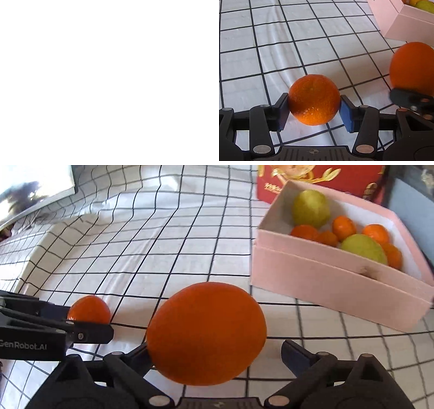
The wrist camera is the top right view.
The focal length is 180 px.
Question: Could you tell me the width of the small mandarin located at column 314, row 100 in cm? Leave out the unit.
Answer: 4.1

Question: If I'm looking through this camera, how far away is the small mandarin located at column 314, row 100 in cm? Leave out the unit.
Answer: 12.8

